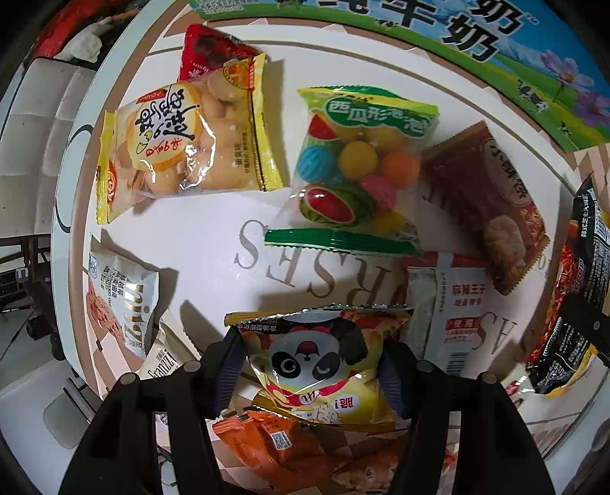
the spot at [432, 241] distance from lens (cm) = 23
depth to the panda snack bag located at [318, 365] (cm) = 10
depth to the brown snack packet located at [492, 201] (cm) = 18
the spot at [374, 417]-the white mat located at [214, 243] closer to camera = spot at [374, 417]
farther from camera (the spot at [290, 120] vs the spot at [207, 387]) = spot at [290, 120]
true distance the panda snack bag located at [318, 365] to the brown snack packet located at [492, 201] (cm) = 23
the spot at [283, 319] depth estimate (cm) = 10
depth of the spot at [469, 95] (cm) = 19
